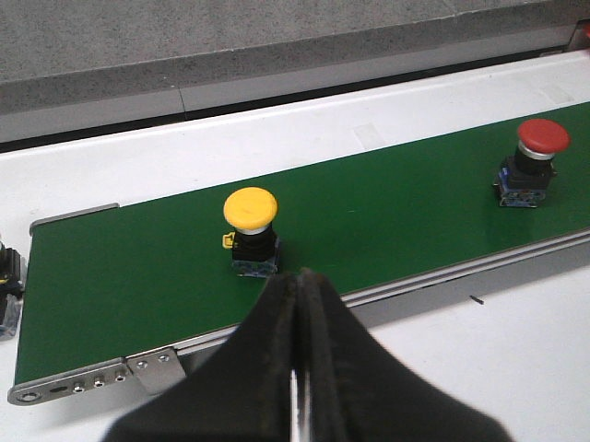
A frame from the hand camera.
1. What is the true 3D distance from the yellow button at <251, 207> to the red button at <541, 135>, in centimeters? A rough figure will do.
24 centimeters.
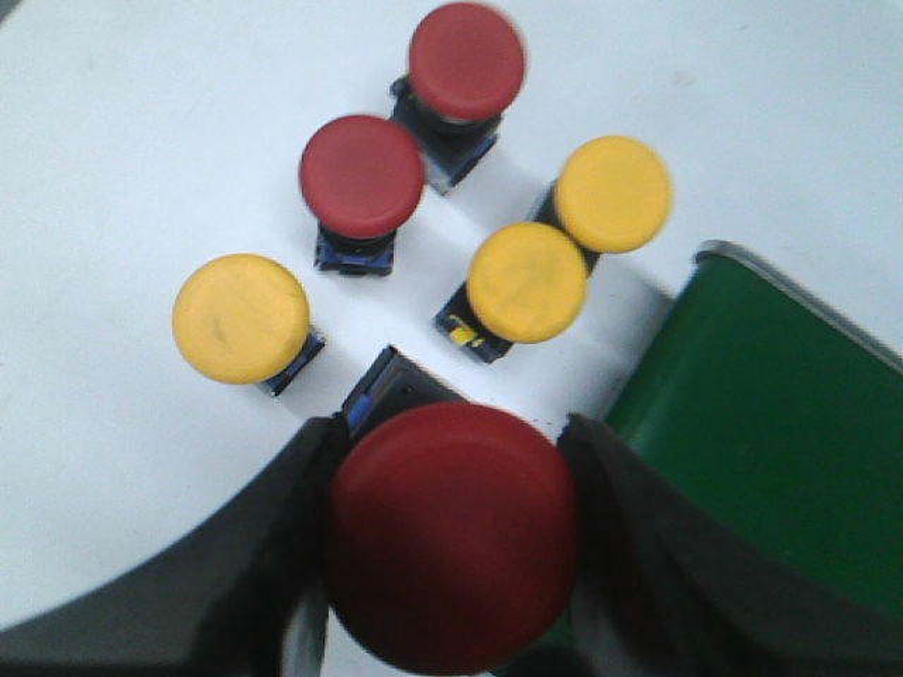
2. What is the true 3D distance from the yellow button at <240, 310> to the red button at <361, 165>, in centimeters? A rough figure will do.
6 centimeters.
